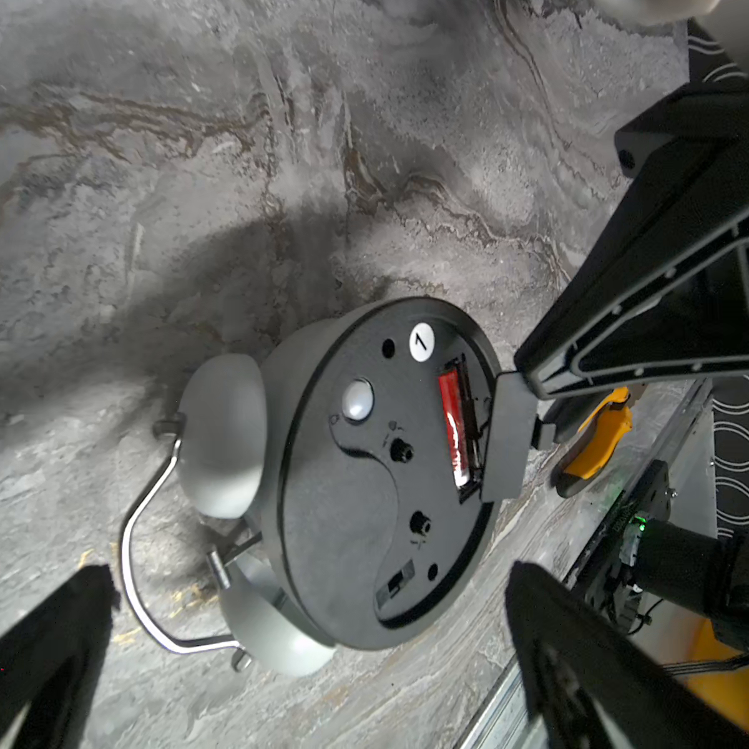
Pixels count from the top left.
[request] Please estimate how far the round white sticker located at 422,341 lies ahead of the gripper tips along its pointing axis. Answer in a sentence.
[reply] Only counting the approach direction, the round white sticker located at 422,341 is forward of the fingertip plane by 7.5 cm.
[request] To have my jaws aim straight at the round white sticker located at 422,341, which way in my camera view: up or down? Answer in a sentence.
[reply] Judging by the wrist camera, the tool tip reaches alignment with the round white sticker located at 422,341 by moving up.
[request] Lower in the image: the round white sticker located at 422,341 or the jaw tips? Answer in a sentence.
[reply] The jaw tips are lower in the image.
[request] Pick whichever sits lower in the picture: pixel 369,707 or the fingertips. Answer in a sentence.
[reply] In the picture, pixel 369,707 appears lower than the fingertips.
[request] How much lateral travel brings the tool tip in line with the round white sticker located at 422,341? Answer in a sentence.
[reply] The left-right offset of the round white sticker located at 422,341 with respect to the end effector is 3.9 cm to the right.
